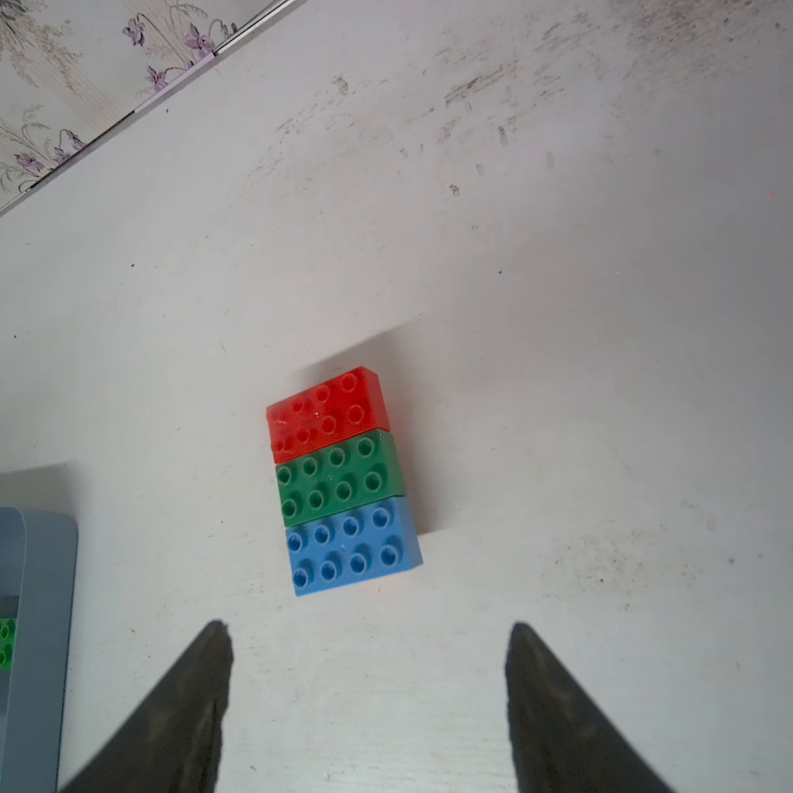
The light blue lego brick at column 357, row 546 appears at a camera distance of 21 centimetres.
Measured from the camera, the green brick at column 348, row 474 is 22 centimetres away.
